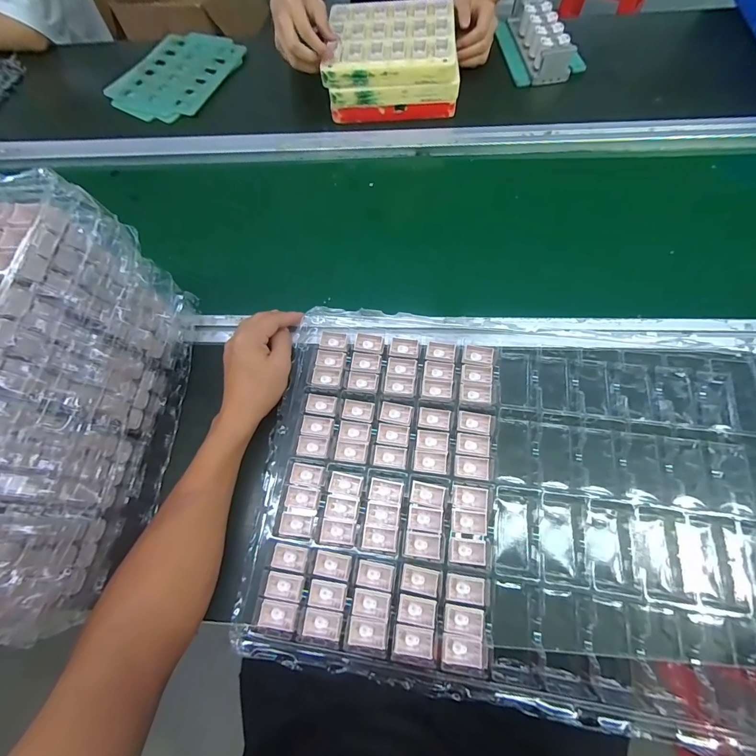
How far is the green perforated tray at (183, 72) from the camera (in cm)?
68.3
